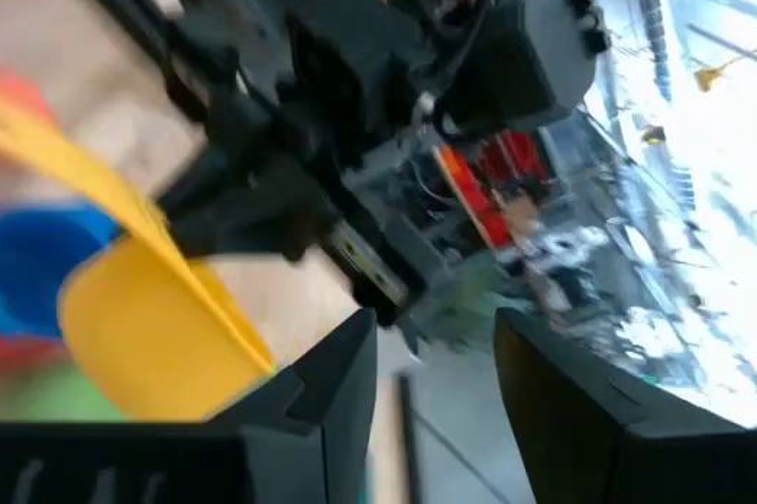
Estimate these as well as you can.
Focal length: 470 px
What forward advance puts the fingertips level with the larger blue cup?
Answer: Still 15.8 cm.
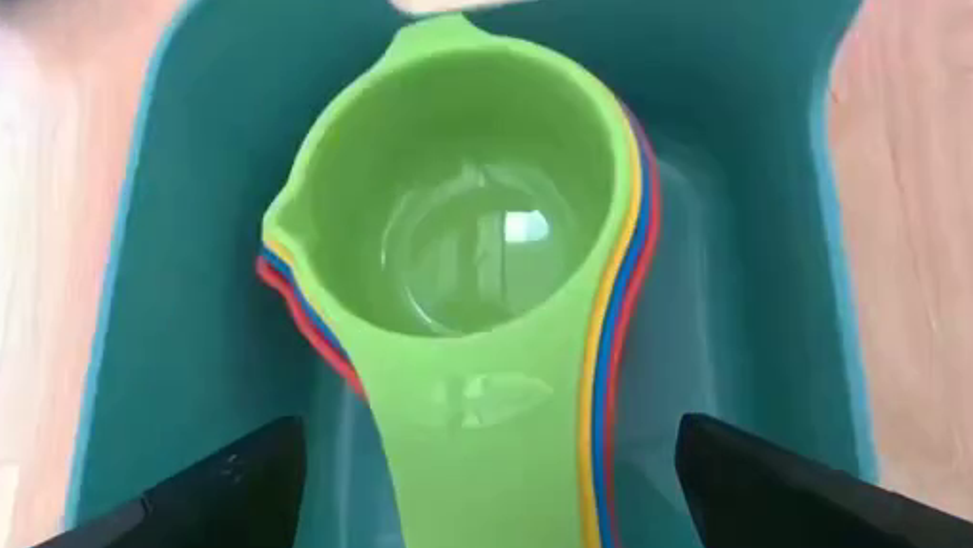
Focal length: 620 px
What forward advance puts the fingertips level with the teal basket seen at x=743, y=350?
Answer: Still 5.1 cm.
